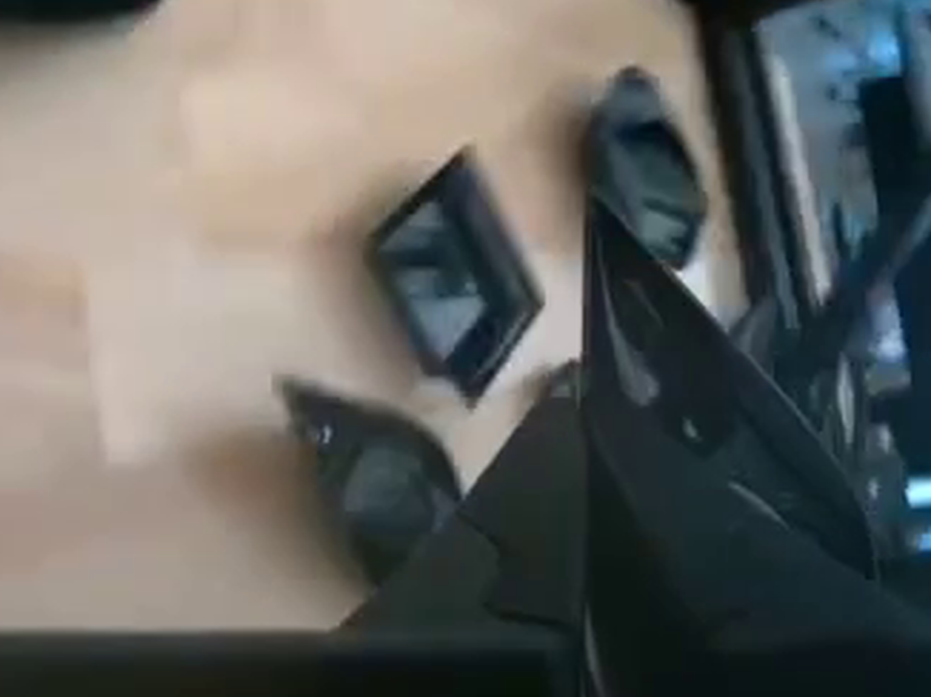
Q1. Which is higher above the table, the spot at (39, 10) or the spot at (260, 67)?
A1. the spot at (39, 10)

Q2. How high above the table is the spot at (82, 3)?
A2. approximately 0.8 in

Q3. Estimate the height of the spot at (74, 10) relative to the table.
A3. approximately 0.9 in

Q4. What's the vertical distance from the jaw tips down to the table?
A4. approximately 4.9 in

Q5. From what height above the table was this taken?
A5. approximately 7.1 in

